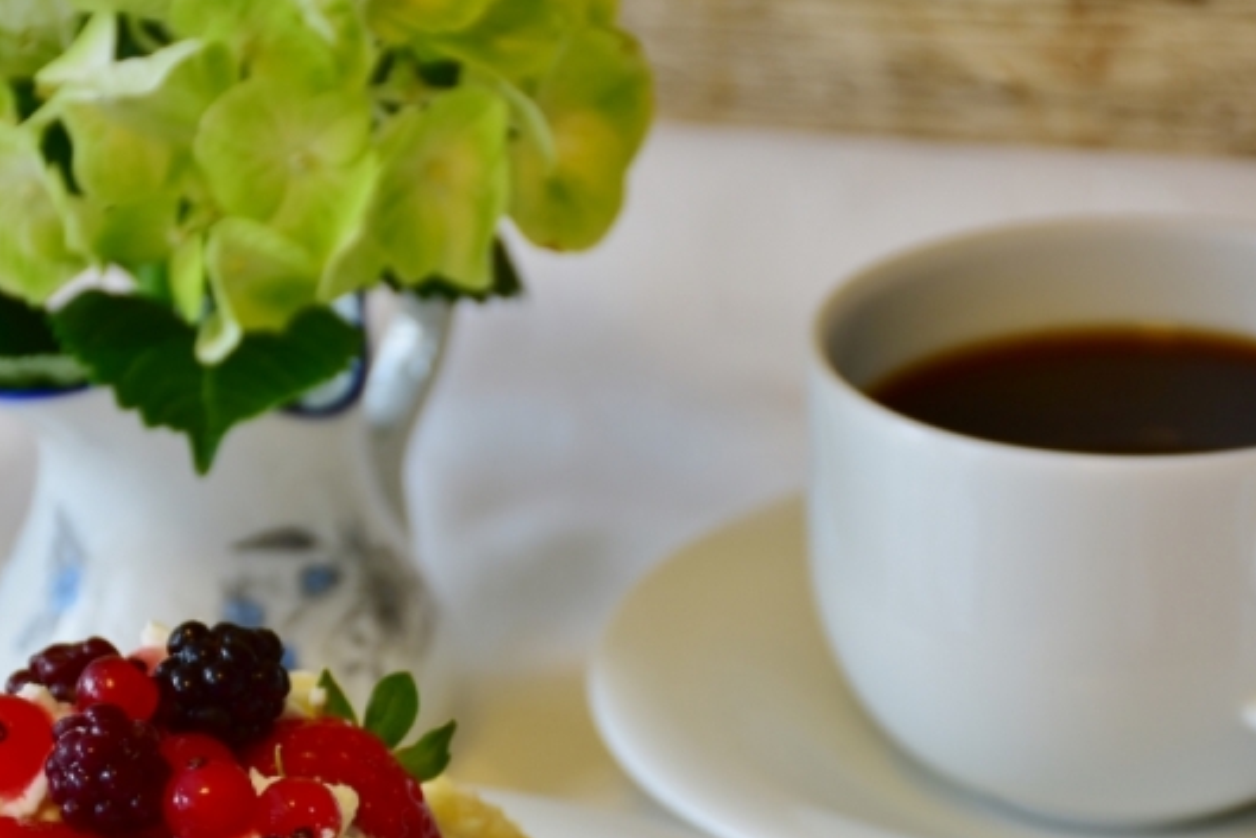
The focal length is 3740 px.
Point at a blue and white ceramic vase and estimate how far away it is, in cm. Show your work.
Position in the image: (231, 525)
Edges: (3, 568), (402, 492)
Span in the image = √((402 - 3)² + (568 - 492)²) = 406 px
Physical span ≈ 6.1 cm
Depth = focal length · physical span / span in the image = 3740 · 6.1 / 406 = 56.2 cm
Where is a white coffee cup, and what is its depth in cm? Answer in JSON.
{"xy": [1147, 549], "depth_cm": 50.9}
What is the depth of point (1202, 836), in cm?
53.9
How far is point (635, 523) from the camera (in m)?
0.663
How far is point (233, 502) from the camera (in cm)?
55.5
